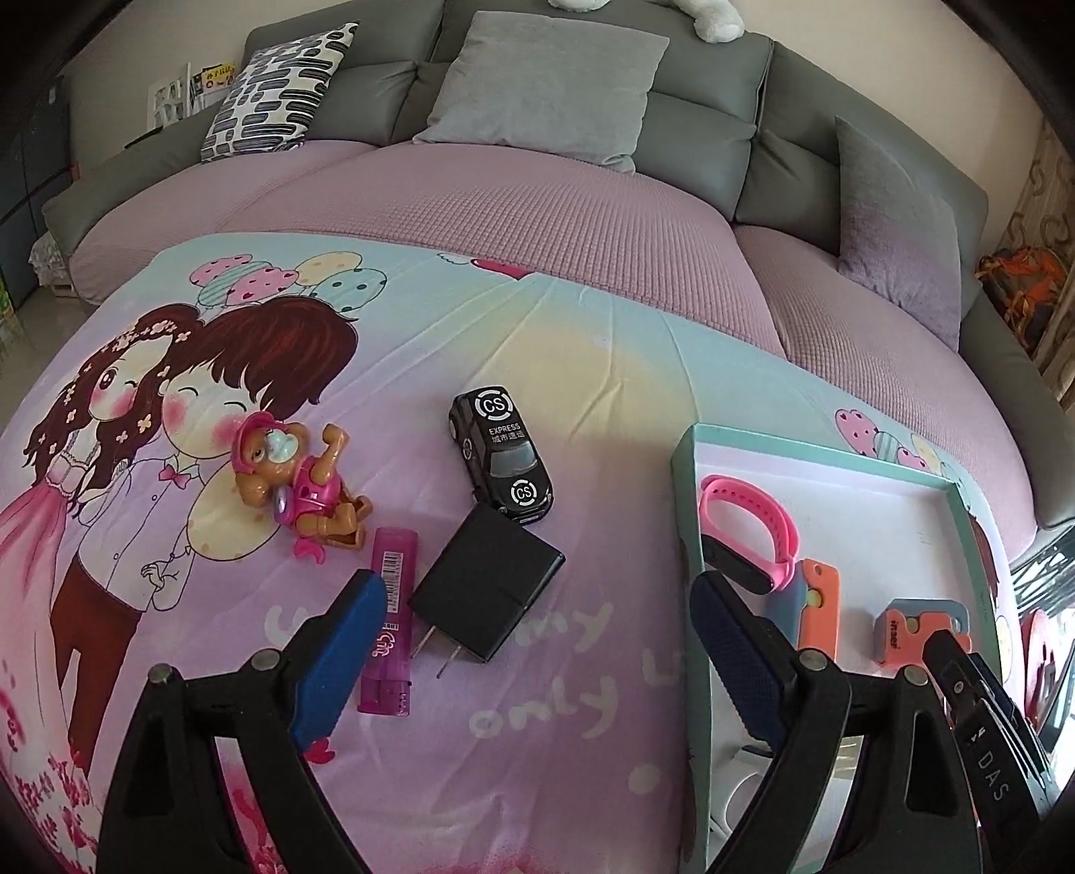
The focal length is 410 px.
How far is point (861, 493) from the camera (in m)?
0.23
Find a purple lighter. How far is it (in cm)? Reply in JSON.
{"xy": [386, 675], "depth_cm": 13.4}
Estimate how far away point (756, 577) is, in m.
0.16
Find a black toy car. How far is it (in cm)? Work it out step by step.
Position in the image: (509, 477)
Opposite edges: (467, 469), (532, 444)
Apparent span = √((532 − 467)² + (469 − 444)²) = 70 px
Physical span ≈ 3.2 cm
Depth = focal length × physical span ÷ apparent span = 410 × 3.2 ÷ 70 = 18.7 cm
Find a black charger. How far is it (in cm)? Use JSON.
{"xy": [494, 569], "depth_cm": 14.9}
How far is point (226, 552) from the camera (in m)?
0.15
